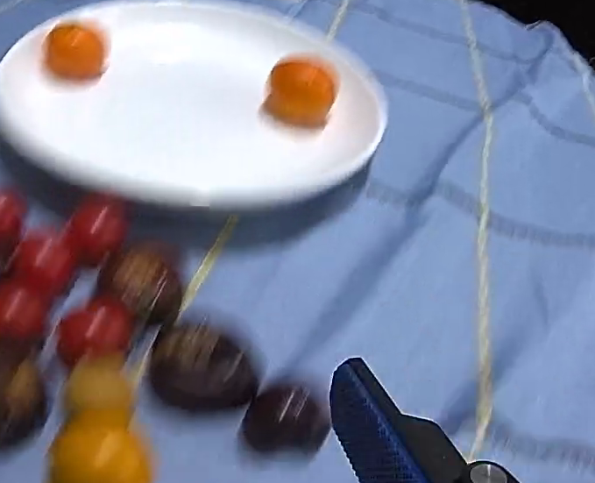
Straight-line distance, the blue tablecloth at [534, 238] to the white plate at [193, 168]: 9.1 inches.
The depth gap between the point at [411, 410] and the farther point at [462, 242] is 3.4 inches.
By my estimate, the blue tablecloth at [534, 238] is 13.6 inches from the camera.
